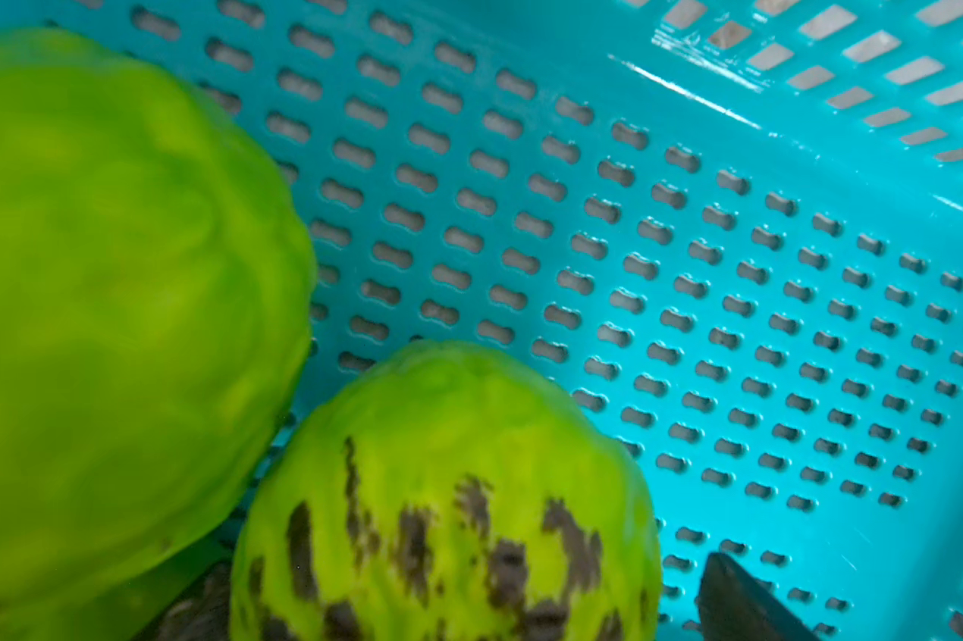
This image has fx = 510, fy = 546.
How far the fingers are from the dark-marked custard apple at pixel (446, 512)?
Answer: roughly 41 mm
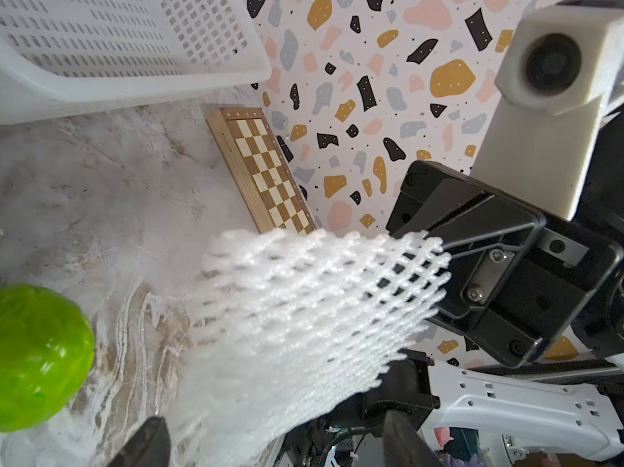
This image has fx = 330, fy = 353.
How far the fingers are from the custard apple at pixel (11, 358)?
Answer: roughly 144 mm
